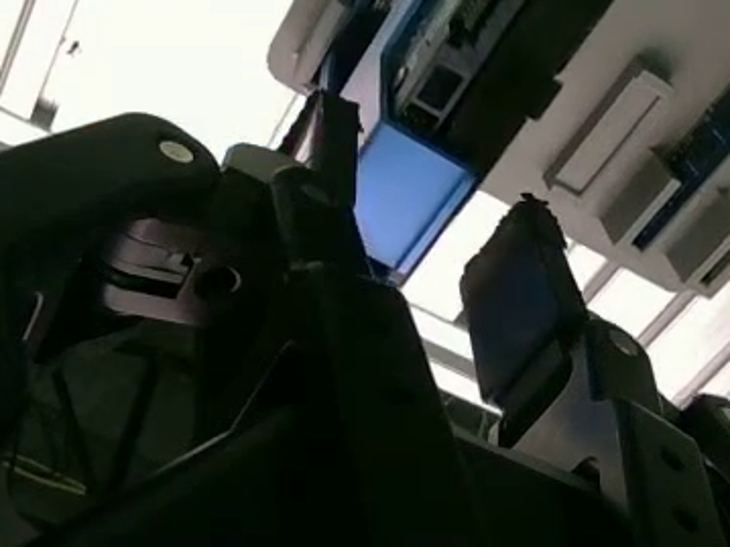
(1) From where the camera is, is the surface at 684,1 the more distant one compared to the surface at 100,436?
Solution: no
(2) Find the distance between the surface at 118,90 and the camera.
Solution: Its depth is about 0.309 meters.
(3) Depth to the surface at 541,415, please.
Solution: It's 0.119 meters away.
(4) Range to the surface at 639,299?
Solution: I'd estimate 0.363 meters.
(5) the depth at the surface at 208,395?
Solution: That's 0.103 meters.
(6) Range to the surface at 13,161?
Solution: Around 0.089 meters.
(7) Between the surface at 684,1 and the surface at 100,436, what's the distance?
Solution: roughly 1.190 meters
